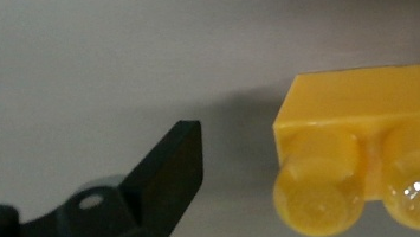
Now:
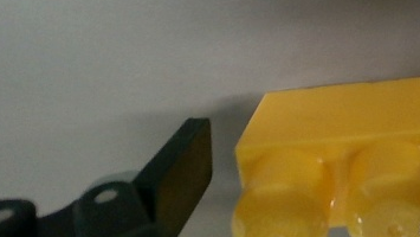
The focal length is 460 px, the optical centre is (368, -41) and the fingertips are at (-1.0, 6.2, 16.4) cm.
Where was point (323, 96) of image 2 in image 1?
[354, 78]
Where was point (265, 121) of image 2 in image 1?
[300, 100]
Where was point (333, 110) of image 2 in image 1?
[364, 91]
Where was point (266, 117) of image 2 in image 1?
[300, 97]
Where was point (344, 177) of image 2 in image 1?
[378, 153]
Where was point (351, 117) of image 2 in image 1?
[383, 98]
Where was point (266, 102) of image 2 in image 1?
[299, 82]
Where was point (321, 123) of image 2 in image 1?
[353, 103]
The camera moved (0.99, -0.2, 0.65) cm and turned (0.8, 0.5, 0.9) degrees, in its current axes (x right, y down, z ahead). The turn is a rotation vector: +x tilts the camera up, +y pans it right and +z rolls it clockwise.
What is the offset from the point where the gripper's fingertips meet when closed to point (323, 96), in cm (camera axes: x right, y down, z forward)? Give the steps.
In image 1: (354, 78)
Lens distortion: small
Without the rotation = (354, 78) rotated by (-0.8, -0.5, -0.9) degrees = (352, 85)
Shift in x = 352 - 323 = 29 px
Pixels from centre = 352 - 368 = -16 px
Depth = (focal length * move right - pixels from centre * move ahead) / shift = (460 * 0.99 - (-16) * 0.65) / 29 = (455.4 - (-10.4)) / 29 = 465.8 / 29 = 16.1 cm
Right of the camera = (x - centre x) * depth / focal length = (323 - 368) * 16.1 / 460 = -1.6 cm
Down from the camera = (y - centre y) * depth / focal length = (96 - (-41)) * 16.1 / 460 = 4.8 cm
Offset = (right, down, depth) - fingertips = (-1.6, 4.8, 16.1) - (-1.0, 6.2, 16.4) = (-0.6, -1.4, -0.3) cm
Between the fingers? maybe
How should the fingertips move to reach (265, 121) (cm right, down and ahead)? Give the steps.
In image 1: (300, 100)
Lens distortion: small
Without the rotation = (300, 100) rotated by (-0.8, -0.5, -0.9) degrees = (298, 108)
Shift in x = 298 - 265 = 33 px
Pixels from centre = 298 - 368 = -70 px
Depth = (focal length * move right - pixels from centre * move ahead) / shift = (460 * 0.99 - (-70) * 0.65) / 33 = (455.4 - (-45.5)) / 33 = 500.9 / 33 = 15.2 cm
Right of the camera = (x - centre x) * depth / focal length = (265 - 368) * 15.2 / 460 = -3.4 cm
Down from the camera = (y - centre y) * depth / focal length = (121 - (-41)) * 15.2 / 460 = 5.4 cm
Offset = (right, down, depth) - fingertips = (-3.4, 5.4, 15.2) - (-1.0, 6.2, 16.4) = (-2.4, -0.8, -1.2) cm
Between the fingers? maybe
